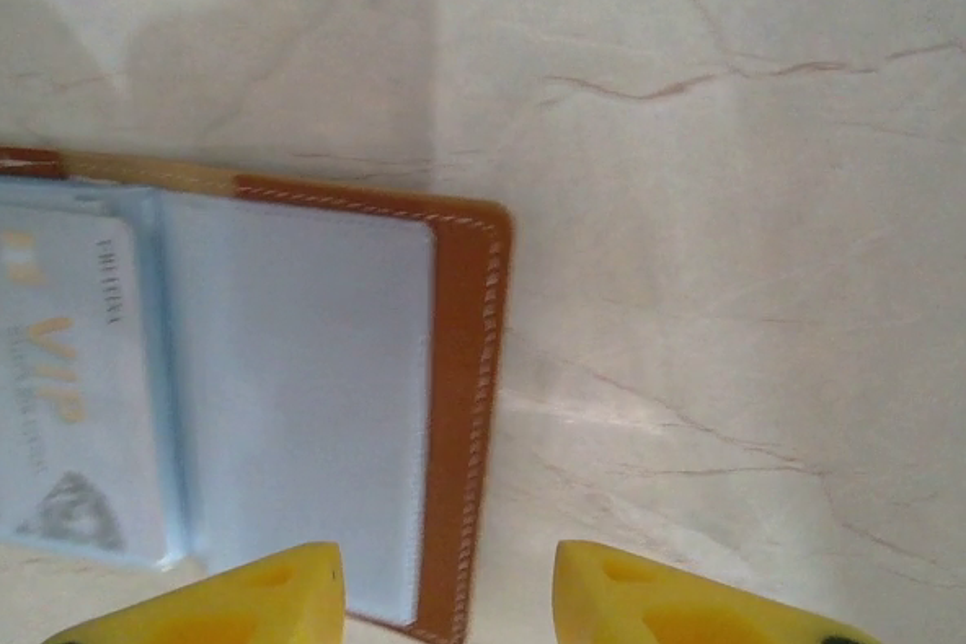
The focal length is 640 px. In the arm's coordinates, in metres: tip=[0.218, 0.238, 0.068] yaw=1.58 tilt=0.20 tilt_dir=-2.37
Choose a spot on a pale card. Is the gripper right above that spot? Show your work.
Pale card: at (54, 382)
Spot straight below the gripper: (477, 423)
Gap right in the image ≈ -0.098 m
Gap up in the image ≈ 0.007 m
Image right, in the arm's axes = (cos(yaw), sin(yaw)) = (cos(1.58), sin(1.58)) = (-0.009, 1.000)
Image up, in the arm's axes = (-sin(yaw), cos(yaw)) = (-1.000, -0.009)
Move = gap right × image right + gap up × image up = -0.098 × (-0.009, 1.000) + 0.007 × (-1.000, -0.009) = (-0.006, -0.098) m
Target = tip + move = (0.218, 0.238) + (-0.006, -0.098) = (0.212, 0.140) m
Distance to move = √((-0.006)² + (-0.098)²) = 0.098 m
Lined up (within 0.02 m)? 0.098 ≥ 0.02, so no
